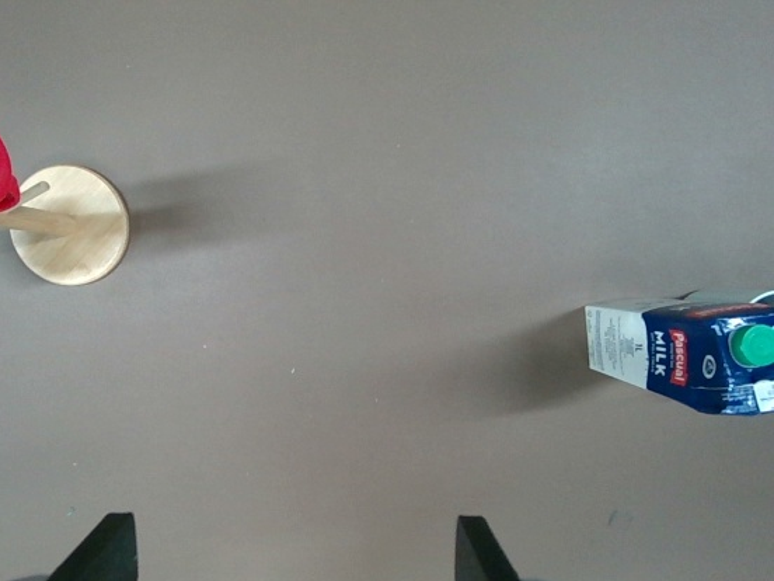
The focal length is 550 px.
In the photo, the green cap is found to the right of the gripper.
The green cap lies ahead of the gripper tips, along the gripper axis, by 234 millimeters.
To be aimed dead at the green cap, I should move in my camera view up.
